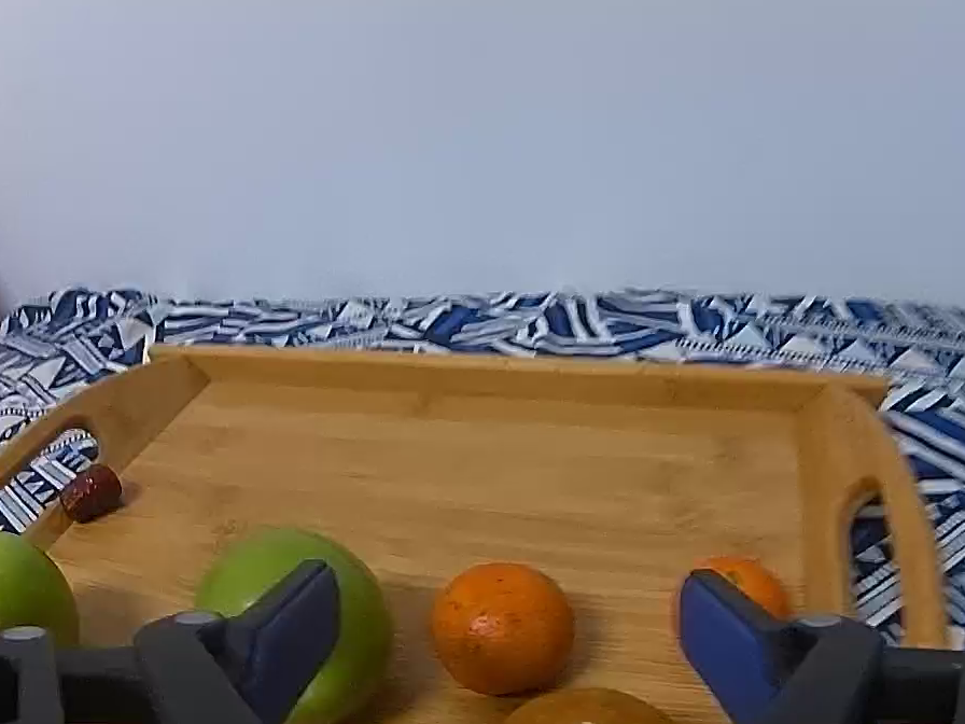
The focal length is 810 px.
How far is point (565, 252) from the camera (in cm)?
55.3
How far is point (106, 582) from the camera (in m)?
0.28
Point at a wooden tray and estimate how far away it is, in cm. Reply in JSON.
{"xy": [607, 476], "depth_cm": 31.3}
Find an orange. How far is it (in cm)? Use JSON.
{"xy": [500, 622], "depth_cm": 21.1}
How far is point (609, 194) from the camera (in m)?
0.53
